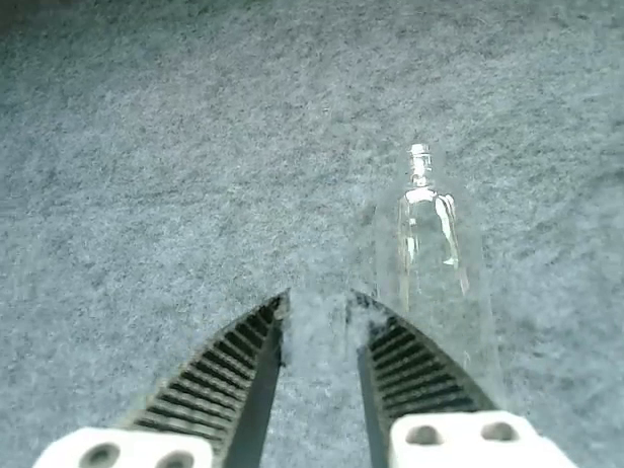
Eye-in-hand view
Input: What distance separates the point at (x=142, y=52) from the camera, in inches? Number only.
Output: 12.0
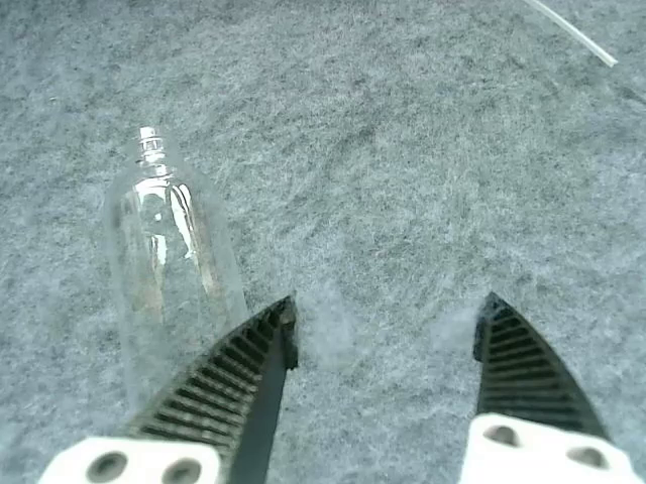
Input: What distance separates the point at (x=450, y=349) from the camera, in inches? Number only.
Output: 6.6
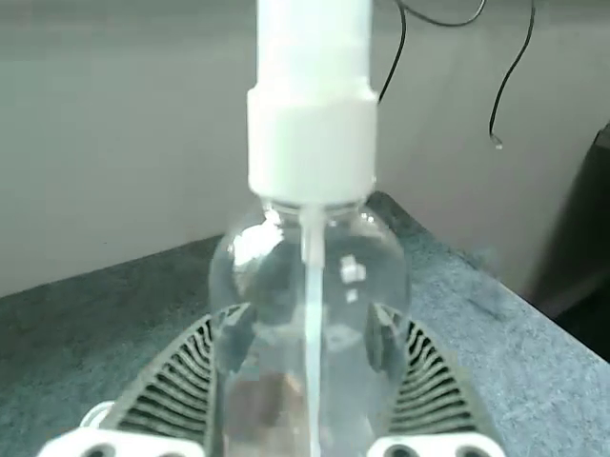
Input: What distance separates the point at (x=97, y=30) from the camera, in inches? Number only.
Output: 12.6
